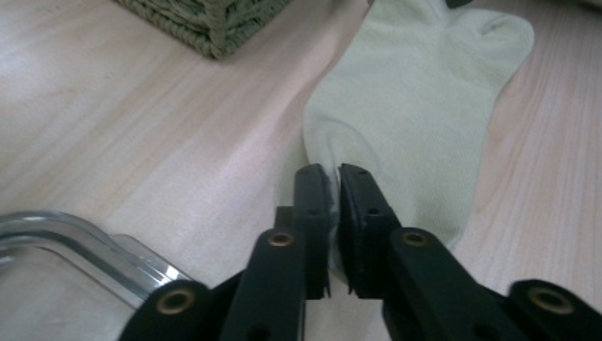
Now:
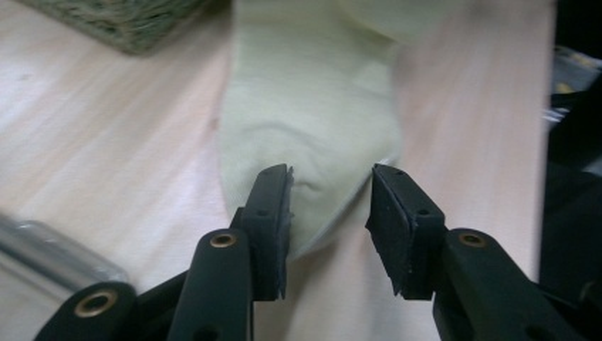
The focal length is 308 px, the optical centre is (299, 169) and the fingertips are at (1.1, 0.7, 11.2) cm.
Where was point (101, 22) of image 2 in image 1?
[190, 24]
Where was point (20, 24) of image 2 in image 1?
[103, 19]
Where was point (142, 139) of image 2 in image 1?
[228, 151]
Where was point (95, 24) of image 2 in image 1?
[182, 26]
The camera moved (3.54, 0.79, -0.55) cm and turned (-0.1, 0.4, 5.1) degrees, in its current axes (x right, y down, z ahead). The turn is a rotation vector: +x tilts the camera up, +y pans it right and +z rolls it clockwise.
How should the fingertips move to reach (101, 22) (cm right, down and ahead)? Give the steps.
Same point in image 1: (190, 24)
Lens distortion: small
Corrected for the turn = (190, 24) rotated by (0.1, -0.4, -5.1) degrees = (175, 33)
Disparity in x = 175 - 101 = 74 px
Pixels from centre = 175 - 299 = -124 px
Depth = (focal length * move right - pixels from centre * move ahead) / disparity = (308 * 3.54 - (-124) * (-0.55)) / 74 = (1090.32 - 68.2) / 74 = 1022.12 / 74 = 13.8 cm
Right of the camera ≈ -9.0 cm
Down from the camera ≈ -6.7 cm
From the fingertips = (right, down, depth) - fingertips = (-9.0, -6.7, 13.8) - (1.1, 0.7, 11.2) = (-10.1, -7.4, 2.6) cm
Is that point where the fingertips would close? no
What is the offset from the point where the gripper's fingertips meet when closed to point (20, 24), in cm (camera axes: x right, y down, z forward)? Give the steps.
Same point in image 1: (103, 19)
Lens distortion: small
Corrected for the turn = (103, 19) rotated by (0.1, -0.4, -5.1) degrees = (87, 36)
Disparity in x = 87 - 20 = 67 px
Pixels from centre = 87 - 299 = -212 px
Depth = (focal length * move right - pixels from centre * move ahead) / disparity = (308 * 3.54 - (-212) * (-0.55)) / 67 = (1090.32 - 116.6) / 67 = 973.72 / 67 = 14.5 cm
Right of the camera = (x - centre x) * depth / focal length = (20 - 299) * 14.5 / 308 = -13.1 cm
Down from the camera = (y - centre y) * depth / focal length = (24 - 169) * 14.5 / 308 = -6.8 cm
From the fingertips = (right, down, depth) - fingertips = (-13.1, -6.8, 14.5) - (1.1, 0.7, 11.2) = (-14.2, -7.5, 3.3) cm
Is that point where the fingertips would close? no
